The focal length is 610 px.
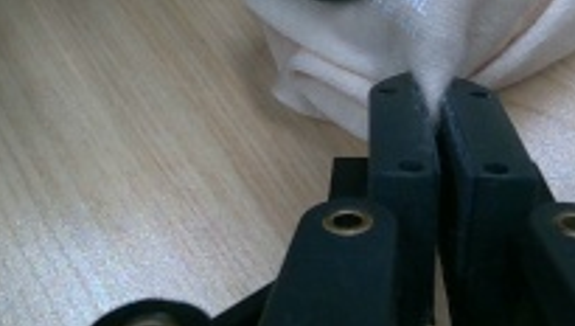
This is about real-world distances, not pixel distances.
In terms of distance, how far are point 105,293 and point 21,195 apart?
27mm

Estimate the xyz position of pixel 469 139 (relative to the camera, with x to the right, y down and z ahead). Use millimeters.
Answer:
(24, -3, 77)

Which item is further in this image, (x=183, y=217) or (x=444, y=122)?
(x=183, y=217)

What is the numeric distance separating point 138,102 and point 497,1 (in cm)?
7.5

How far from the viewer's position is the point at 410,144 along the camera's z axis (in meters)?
0.076

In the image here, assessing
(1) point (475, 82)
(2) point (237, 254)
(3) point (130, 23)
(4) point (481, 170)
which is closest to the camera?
(4) point (481, 170)

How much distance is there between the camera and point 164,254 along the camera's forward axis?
0.114m

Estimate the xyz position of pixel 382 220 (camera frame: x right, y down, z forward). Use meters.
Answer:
(0.010, 0.006, 0.066)

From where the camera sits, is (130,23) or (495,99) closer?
(495,99)

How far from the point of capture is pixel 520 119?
0.359 feet

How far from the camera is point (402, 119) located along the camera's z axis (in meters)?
0.082

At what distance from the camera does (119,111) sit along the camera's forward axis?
12.8cm

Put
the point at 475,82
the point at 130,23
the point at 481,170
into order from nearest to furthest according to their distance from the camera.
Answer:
the point at 481,170, the point at 475,82, the point at 130,23

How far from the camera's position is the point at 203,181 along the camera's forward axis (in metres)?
0.118

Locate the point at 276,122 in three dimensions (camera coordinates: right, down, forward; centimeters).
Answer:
(-0.2, -0.8, 12.1)

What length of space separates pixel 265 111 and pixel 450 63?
0.143 feet

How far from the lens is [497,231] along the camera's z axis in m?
0.070

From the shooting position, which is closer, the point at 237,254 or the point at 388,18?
the point at 388,18

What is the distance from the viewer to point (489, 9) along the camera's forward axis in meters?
0.085

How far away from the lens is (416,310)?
0.076m

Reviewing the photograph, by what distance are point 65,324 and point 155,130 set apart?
0.037 metres

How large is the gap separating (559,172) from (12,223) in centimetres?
10.1
